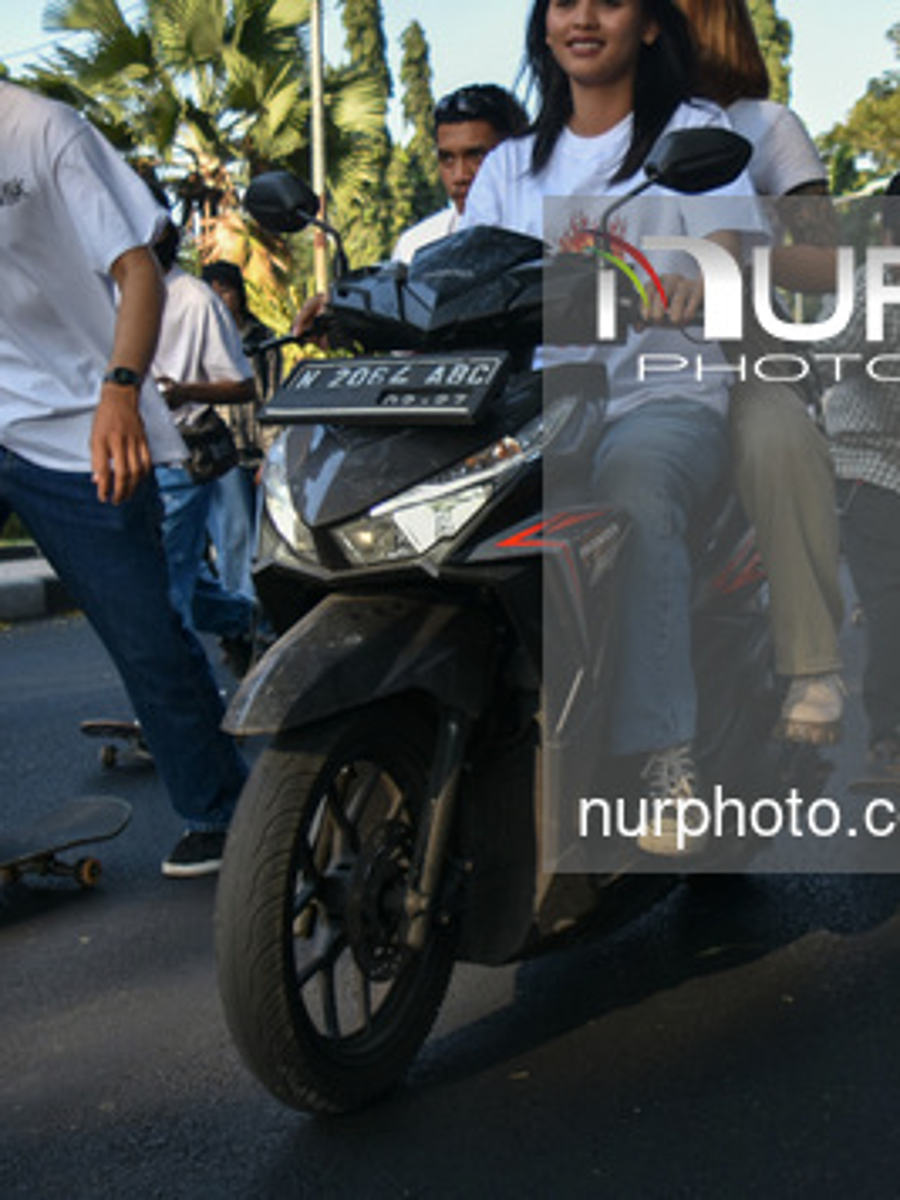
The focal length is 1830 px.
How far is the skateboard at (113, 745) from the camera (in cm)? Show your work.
Edges: (80, 732), (141, 732)
True size ≈ 19.7 cm
Size in the image = 141 - 80 = 61 px
Depth = focal length · true size / size in the image = 1830 · 19.7 / 61 = 591.0 cm
